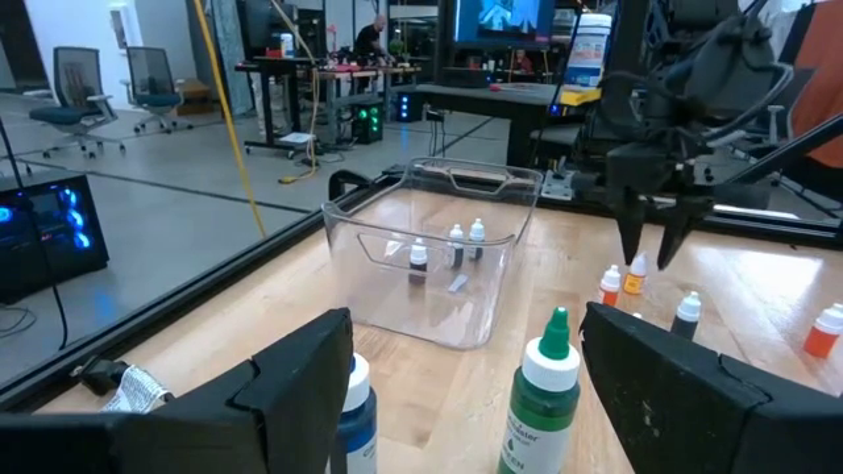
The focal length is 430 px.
Would a 4 cm advance of the TCP along its approach vector fall short of the green bottle @ <545, 387>?

Yes.

In the direction the gripper is pointing, how far off is the blue-capped bottle @ <352, 428>, in centimeters?

6 cm.

to point at the green bottle @ <545, 387> how must the gripper move in left right and up down
In centimeters, please.

Right: 5 cm, down: 8 cm.

Lining up with the blue-capped bottle @ <352, 428> — what's the left/right and up/down move for the gripper, in centimeters?

Left: 5 cm, down: 10 cm.

